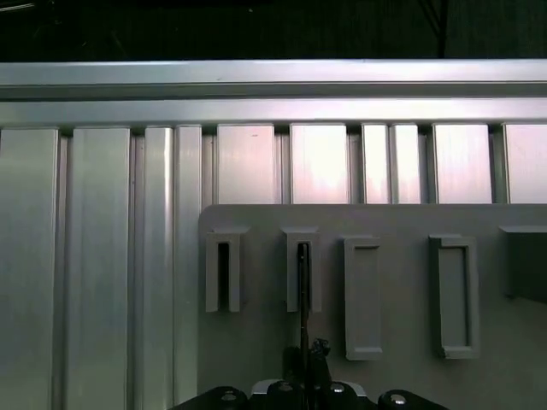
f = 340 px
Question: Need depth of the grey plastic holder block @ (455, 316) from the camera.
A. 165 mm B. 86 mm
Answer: A.

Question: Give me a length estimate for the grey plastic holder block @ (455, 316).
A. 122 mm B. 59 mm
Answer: B.

